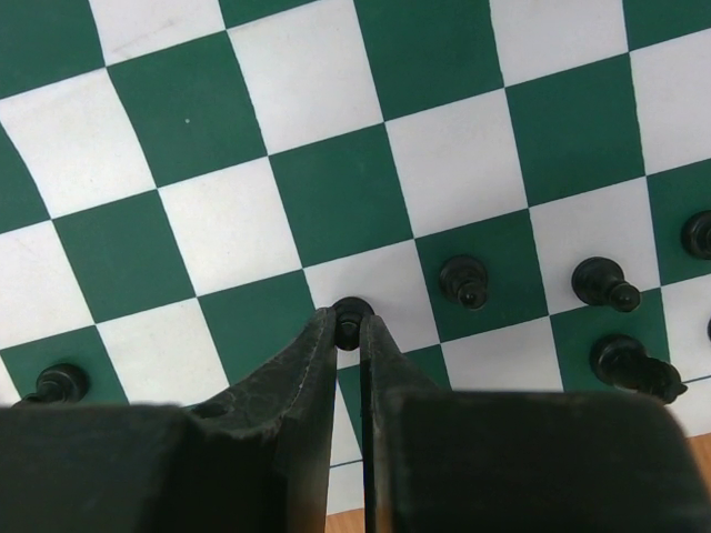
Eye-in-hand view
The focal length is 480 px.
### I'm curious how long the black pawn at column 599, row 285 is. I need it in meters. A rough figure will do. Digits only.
0.02

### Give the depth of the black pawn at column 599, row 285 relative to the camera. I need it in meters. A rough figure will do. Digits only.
0.15

